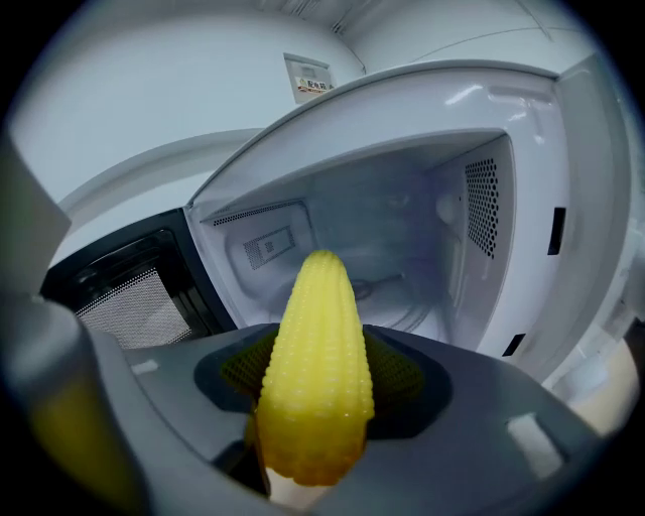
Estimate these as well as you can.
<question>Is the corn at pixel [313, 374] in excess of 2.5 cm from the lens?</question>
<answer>Yes.</answer>
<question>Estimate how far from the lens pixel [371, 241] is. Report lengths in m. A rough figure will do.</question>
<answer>Pixel [371, 241] sits about 0.35 m away.</answer>
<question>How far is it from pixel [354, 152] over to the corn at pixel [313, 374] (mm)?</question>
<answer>Somewhere around 110 mm.</answer>
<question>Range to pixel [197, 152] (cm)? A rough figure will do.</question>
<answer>It's about 65 cm away.</answer>
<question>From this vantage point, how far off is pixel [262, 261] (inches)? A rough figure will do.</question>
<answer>12 in from the camera.</answer>
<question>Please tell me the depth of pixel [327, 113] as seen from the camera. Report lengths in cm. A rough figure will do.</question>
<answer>Pixel [327, 113] sits about 6 cm away.</answer>
